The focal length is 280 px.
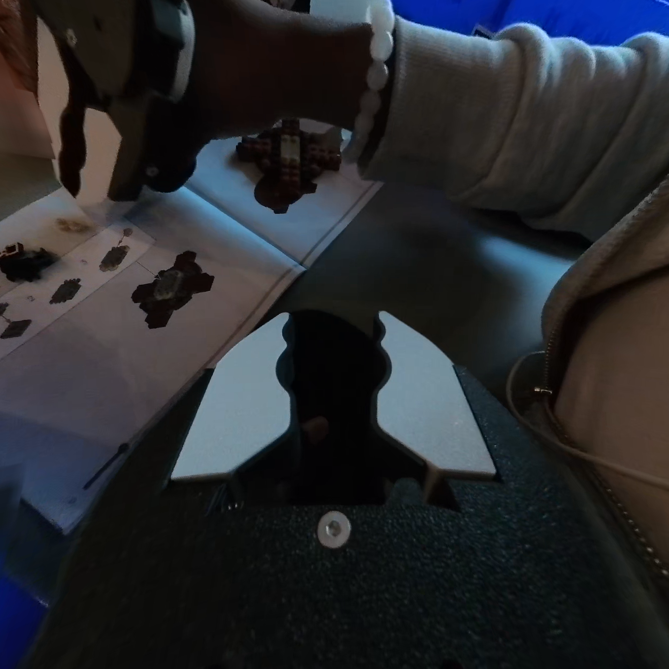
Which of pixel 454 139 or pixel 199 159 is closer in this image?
pixel 454 139

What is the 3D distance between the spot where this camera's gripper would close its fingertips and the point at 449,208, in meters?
0.190

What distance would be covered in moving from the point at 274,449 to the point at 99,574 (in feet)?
0.115

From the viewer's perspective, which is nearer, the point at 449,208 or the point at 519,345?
the point at 519,345

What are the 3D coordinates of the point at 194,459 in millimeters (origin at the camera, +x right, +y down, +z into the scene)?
(-33, 29, 66)

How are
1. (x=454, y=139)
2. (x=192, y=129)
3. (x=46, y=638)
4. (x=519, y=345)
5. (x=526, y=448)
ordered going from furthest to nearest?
1. (x=519, y=345)
2. (x=454, y=139)
3. (x=192, y=129)
4. (x=526, y=448)
5. (x=46, y=638)

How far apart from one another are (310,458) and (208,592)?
0.364ft

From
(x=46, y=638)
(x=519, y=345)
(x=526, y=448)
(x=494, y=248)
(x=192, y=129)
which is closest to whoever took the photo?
(x=46, y=638)

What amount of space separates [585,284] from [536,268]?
0.325 ft

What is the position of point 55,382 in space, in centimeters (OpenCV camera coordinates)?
(-15.6, 2.7, 15.7)

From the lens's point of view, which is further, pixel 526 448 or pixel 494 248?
pixel 494 248

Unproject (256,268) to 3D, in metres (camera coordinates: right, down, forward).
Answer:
(-0.056, -0.047, 0.202)

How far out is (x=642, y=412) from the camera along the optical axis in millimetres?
138

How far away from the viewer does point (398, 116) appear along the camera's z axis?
0.520ft

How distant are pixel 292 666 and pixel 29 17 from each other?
254 millimetres

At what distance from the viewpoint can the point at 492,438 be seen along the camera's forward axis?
2.73 inches

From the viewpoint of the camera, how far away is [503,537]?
51 millimetres

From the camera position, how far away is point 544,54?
5.92 inches

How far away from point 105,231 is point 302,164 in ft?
0.517

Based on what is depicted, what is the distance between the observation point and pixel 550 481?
6.0cm

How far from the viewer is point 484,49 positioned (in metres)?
0.151

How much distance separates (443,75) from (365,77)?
43 mm

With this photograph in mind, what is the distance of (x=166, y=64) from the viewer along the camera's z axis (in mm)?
113

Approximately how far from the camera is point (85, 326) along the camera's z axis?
17.0 centimetres

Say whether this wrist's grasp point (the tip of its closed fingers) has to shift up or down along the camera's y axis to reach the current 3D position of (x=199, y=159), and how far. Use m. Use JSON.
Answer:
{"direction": "up", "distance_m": 0.136}

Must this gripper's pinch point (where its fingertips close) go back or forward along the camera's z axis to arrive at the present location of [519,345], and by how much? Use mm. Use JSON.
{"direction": "forward", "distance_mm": 73}

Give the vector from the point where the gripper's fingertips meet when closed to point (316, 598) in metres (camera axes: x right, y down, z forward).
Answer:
(-0.003, 0.048, -0.102)
